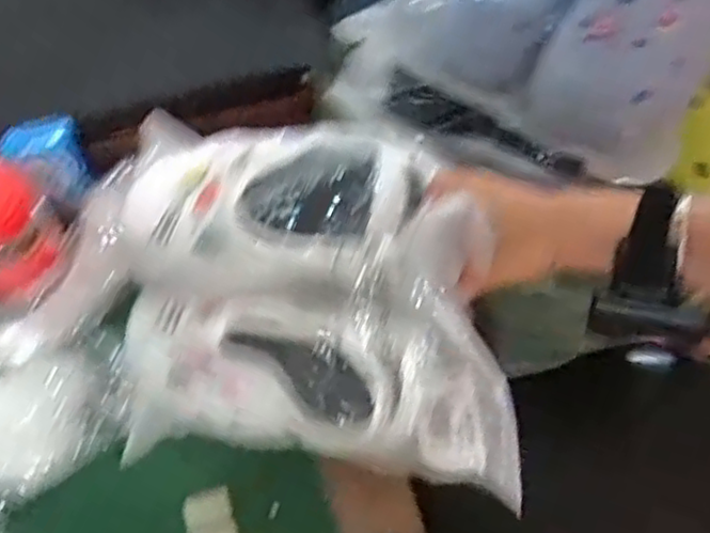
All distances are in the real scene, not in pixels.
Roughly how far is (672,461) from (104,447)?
27.13 inches

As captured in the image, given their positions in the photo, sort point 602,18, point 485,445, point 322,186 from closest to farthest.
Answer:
point 485,445, point 322,186, point 602,18

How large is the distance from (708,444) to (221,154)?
2.361ft

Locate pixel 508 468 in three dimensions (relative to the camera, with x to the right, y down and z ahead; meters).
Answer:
(0.095, 0.126, 0.467)

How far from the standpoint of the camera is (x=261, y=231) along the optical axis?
50.4 centimetres

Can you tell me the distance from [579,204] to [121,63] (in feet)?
2.600

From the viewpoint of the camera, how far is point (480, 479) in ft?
1.548

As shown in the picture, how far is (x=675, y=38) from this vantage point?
633 millimetres

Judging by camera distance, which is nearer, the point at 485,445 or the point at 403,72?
the point at 485,445

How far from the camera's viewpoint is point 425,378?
470 mm

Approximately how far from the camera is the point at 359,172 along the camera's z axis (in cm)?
51.9

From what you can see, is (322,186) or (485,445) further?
(322,186)

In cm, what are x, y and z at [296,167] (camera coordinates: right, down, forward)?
(-4.1, -6.7, 51.5)

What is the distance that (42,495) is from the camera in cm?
64.7

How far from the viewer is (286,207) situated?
0.510 metres

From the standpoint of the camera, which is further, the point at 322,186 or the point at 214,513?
the point at 214,513

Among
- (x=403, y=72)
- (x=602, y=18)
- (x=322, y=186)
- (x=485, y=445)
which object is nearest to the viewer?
(x=485, y=445)

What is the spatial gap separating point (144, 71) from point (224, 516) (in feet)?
2.289

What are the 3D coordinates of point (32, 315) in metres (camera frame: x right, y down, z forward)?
(-0.327, 0.050, 0.742)

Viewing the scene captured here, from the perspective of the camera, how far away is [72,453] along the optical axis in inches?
26.11

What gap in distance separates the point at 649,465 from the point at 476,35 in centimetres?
59.8

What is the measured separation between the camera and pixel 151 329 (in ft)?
1.899

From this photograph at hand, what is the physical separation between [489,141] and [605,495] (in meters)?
0.496
